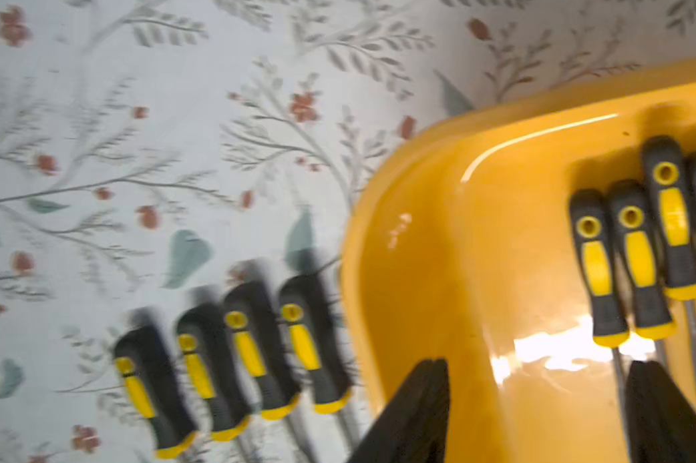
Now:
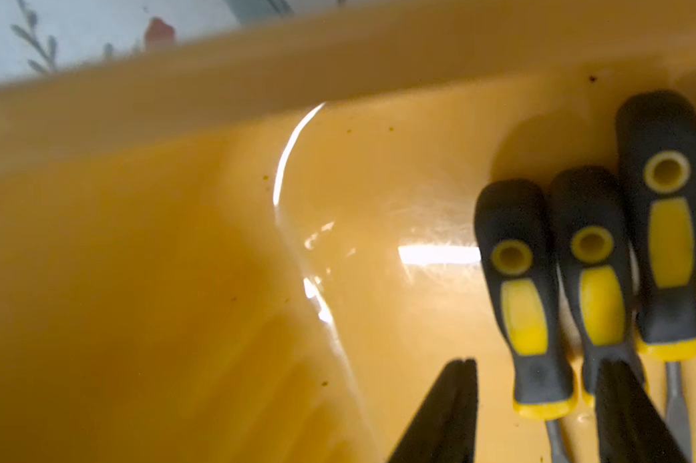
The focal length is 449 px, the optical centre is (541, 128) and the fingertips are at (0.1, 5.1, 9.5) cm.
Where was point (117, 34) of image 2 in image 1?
[388, 124]
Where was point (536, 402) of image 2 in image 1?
[605, 334]
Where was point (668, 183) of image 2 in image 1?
[667, 179]
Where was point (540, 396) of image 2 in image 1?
[608, 328]
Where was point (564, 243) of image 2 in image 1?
[616, 218]
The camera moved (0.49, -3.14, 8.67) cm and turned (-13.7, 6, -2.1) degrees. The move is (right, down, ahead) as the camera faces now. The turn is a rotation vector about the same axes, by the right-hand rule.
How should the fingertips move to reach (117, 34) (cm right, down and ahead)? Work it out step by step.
In image 1: (388, 124)
Lens distortion: small
Without the rotation = (388, 124) rotated by (13.7, -6, 2.1) degrees = (329, 5)
Parallax in x = 329 - 117 = 212 px
Pixels from centre = 329 - 541 = -212 px
Depth = (focal length · move right - pixels from centre · move ahead) / parallax = (449 · 0.49 - (-212) · 8.67) / 212 = (220.01 - (-1838.04)) / 212 = 2058.05 / 212 = 9.7 cm
Right of the camera = (x - centre x) · depth / focal length = (117 - 541) · 9.7 / 449 = -9.2 cm
Down from the camera = (y - centre y) · depth / focal length = (34 - 128) · 9.7 / 449 = -2.0 cm
From the fingertips = (right, down, depth) - fingertips = (-9.2, -2.0, 9.7) - (0.1, 5.1, 9.5) = (-9.3, -7.1, 0.2) cm
Between the fingers? no
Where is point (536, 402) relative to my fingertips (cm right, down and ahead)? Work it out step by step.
In image 1: (605, 334)
Lens distortion: small
Without the rotation = (605, 334) rotated by (13.7, -6, 2.1) degrees = (549, 215)
Parallax in y = 215 - 402 = -187 px
Pixels from centre = 215 - 128 = 87 px
Depth = (focal length · move down - pixels from centre · move ahead) / parallax = (449 · (-3.14) - 87 · 8.67) / (-187) = (-1409.86 - 754.29) / (-187) = -2164.15 / (-187) = 11.6 cm
Right of the camera ≈ -0.1 cm
Down from the camera ≈ 6.6 cm
From the fingertips = (right, down, depth) - fingertips = (-0.1, 6.6, 11.6) - (0.1, 5.1, 9.5) = (-0.2, 1.5, 2.1) cm
Between the fingers? no
